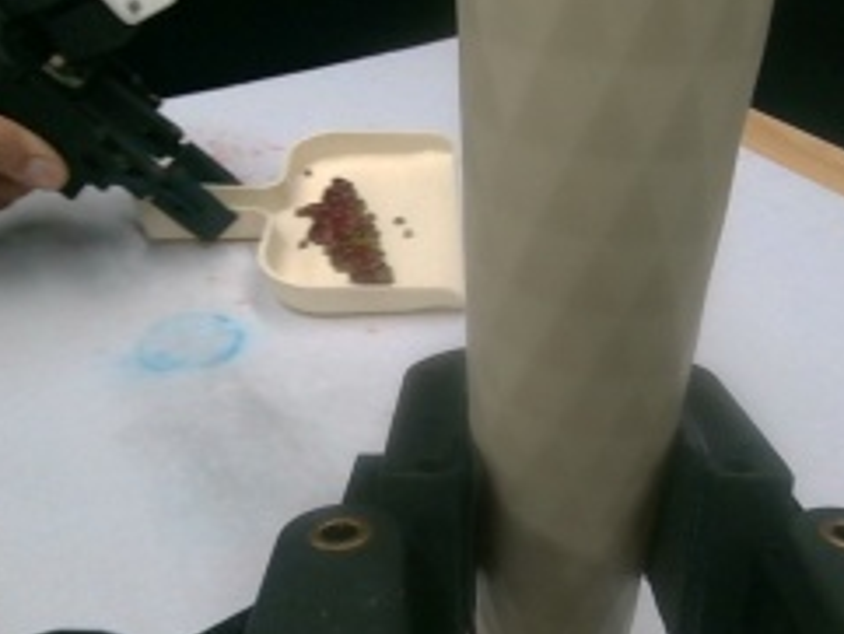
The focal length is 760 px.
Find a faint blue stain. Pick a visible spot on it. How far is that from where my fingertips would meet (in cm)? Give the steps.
Where the fingertips would meet: pixel (552, 436), depth ≈ 11.2 cm
Faint blue stain: pixel (190, 341), depth ≈ 36.1 cm
Forward = object depth - fingertip depth = 36.1 - 11.2 = 24.9 cm
Right of the fingertips ≈ -15.2 cm
Down from the fingertips ≈ -3.0 cm
Total distance = sqrt(forward^2 + right^2 + down^2) = sqrt(24.9^2 + (-15.2)^2 + (-3.0)^2) = 29.3 cm
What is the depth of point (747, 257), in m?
0.425
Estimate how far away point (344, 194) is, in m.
0.453
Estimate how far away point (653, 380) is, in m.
0.077
